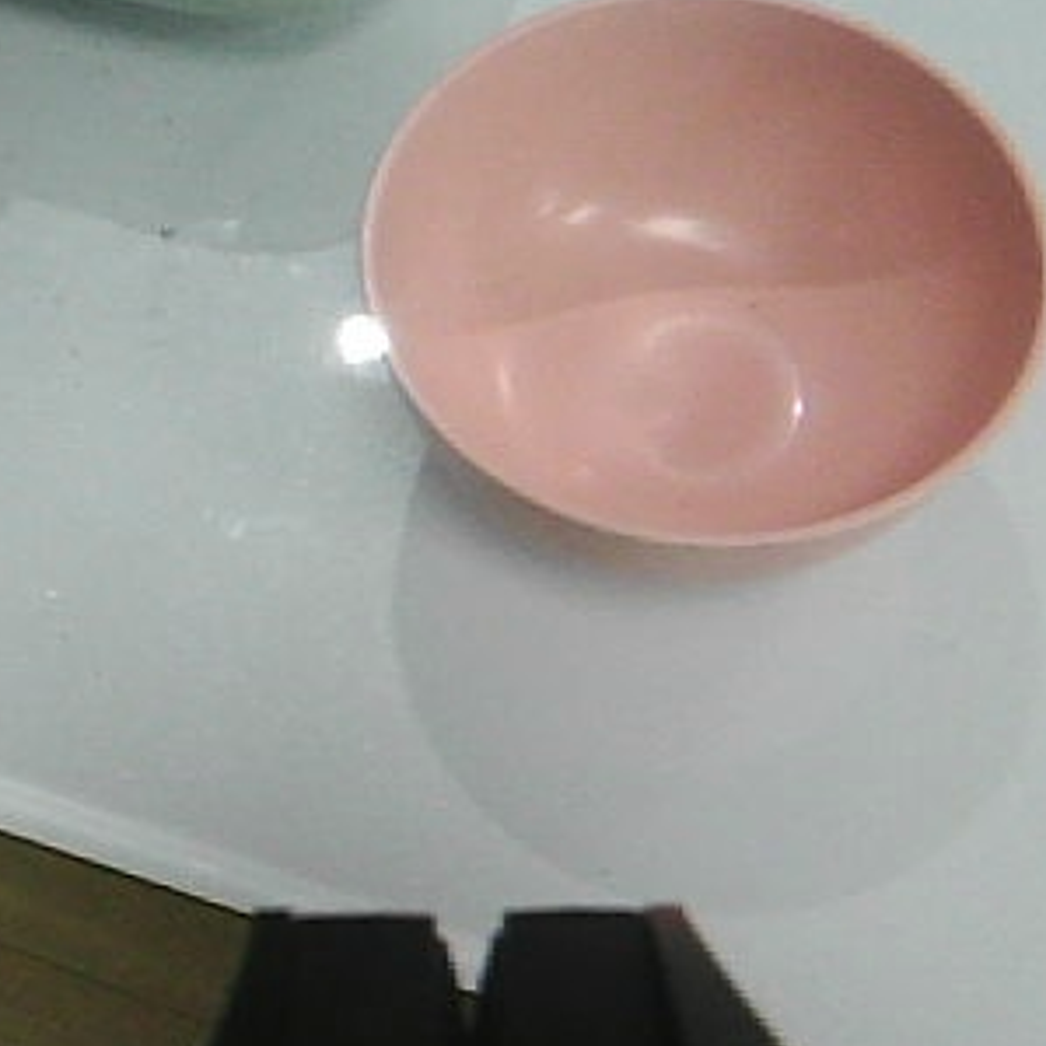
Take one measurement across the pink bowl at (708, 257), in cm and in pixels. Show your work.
Physical size ≈ 13.5 cm
Opposite edges: (365, 267), (1044, 267)
Size in pixels = 1044 - 365 = 679 px
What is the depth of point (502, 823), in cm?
34.7
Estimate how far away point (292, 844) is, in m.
0.345
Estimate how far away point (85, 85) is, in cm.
43.3
